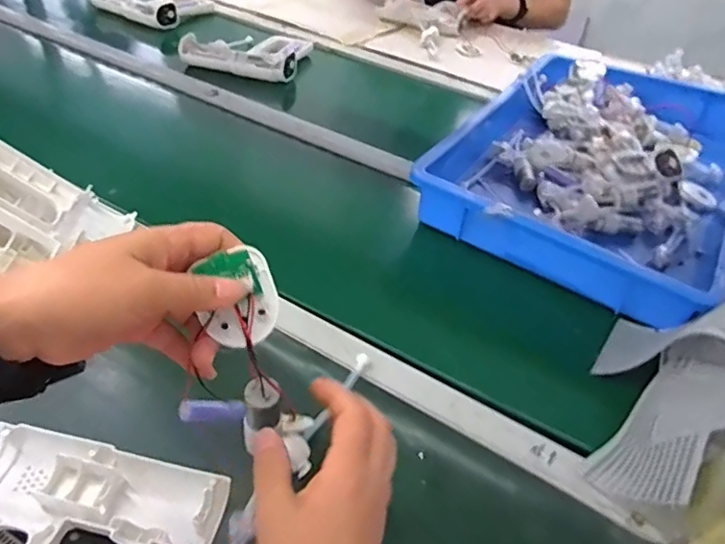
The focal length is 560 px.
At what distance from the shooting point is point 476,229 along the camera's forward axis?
682 millimetres

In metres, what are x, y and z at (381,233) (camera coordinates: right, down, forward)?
(0.029, -0.059, 0.853)

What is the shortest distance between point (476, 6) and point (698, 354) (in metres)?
1.006

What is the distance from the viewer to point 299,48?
1.119m

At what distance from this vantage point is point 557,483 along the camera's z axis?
48.8 centimetres

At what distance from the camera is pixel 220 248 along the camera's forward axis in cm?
33.6

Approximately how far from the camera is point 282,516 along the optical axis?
1.007 feet

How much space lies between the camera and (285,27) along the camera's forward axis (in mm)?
1270

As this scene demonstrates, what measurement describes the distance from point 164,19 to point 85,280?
1.069m

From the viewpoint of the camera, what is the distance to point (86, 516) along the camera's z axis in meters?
0.435

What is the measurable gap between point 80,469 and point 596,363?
19.90 inches

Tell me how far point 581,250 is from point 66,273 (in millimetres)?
526

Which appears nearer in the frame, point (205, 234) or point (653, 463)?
point (205, 234)

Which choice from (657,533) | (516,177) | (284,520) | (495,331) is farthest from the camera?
(516,177)

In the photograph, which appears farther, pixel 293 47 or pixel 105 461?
pixel 293 47

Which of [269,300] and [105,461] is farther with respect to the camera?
[105,461]

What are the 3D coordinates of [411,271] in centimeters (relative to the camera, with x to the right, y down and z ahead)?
(7.1, -0.1, 81.8)

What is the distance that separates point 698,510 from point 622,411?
14.4 cm

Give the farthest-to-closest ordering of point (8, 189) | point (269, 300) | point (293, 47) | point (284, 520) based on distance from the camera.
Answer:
point (293, 47) → point (8, 189) → point (269, 300) → point (284, 520)

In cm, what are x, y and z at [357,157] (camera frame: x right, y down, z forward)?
(-0.8, -18.1, 88.8)

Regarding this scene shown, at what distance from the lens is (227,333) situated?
338 millimetres

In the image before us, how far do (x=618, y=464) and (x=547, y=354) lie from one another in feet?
0.702

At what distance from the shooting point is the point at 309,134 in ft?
2.946
